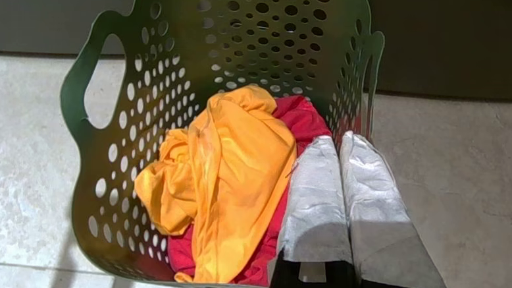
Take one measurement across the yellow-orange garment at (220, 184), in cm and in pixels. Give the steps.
True size ≈ 17.9 cm
Opposite edges: (161, 144), (270, 219)
Size in the image = √((270 − 161)² + (219 − 144)²) = 132 px
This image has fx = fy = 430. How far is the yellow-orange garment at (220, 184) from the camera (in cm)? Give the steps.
Distance from the camera = focal length × true size / size in the image = 430 × 17.9 / 132 = 58.3 cm
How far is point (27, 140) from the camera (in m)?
0.736
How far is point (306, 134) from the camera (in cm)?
65.5
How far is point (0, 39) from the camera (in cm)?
75.1
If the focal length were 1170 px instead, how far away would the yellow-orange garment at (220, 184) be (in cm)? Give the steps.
Distance from the camera = focal length × true size / size in the image = 1170 × 17.9 / 132 = 158.7 cm
